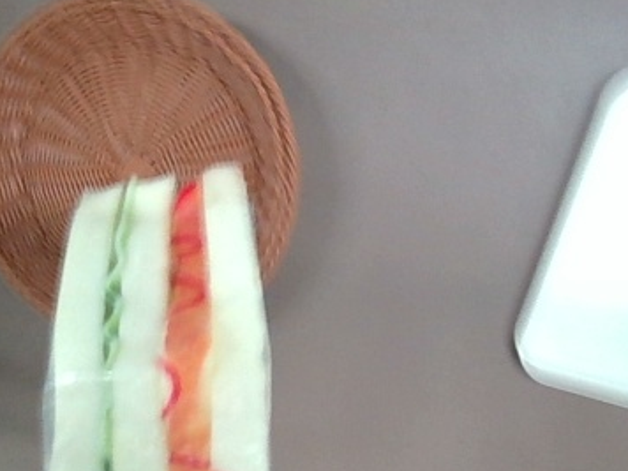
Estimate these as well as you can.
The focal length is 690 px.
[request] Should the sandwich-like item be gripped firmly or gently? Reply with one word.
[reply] Gently
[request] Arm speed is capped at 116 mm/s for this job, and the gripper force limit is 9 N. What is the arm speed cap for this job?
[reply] The arm speed is capped at 116 mm/s.
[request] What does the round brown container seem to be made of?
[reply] Woven wicker or rattan-like strands
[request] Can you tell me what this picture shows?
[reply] A layered sandwich-like item is seen over the edge of a round brown woven basket, with part of a white tray to the right on a grey surface.
[request] Say whether pixel (295, 23) is located less than 47 cm from the camera that shot this.
[reply] no
[request] What depth would a depth sensor at the camera report for the round wicker basket at (131, 138) (cm)? Just the number.
[reply] 59.6
